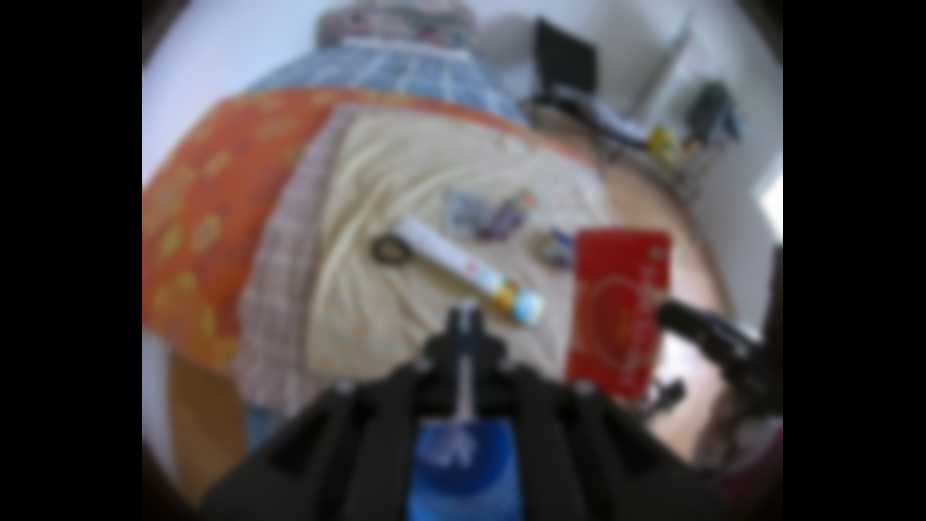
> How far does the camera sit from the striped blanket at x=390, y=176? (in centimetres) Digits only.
32.6
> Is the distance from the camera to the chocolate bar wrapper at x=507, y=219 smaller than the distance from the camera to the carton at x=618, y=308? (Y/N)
N.
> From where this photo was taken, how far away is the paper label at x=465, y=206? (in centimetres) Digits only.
33.7
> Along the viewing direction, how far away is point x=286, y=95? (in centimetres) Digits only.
41.2
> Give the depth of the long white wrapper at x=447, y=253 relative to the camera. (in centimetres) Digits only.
27.4
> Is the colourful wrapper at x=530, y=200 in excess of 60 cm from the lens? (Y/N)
N.
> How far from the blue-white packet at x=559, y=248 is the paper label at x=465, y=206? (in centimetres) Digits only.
14.5
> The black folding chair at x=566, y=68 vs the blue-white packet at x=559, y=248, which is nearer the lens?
blue-white packet
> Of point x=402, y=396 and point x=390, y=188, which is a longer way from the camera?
point x=390, y=188
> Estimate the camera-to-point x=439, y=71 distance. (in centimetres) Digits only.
78.9
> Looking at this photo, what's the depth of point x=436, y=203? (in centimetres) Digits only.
32.6
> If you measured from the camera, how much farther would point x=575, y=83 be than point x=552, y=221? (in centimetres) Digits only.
80.9
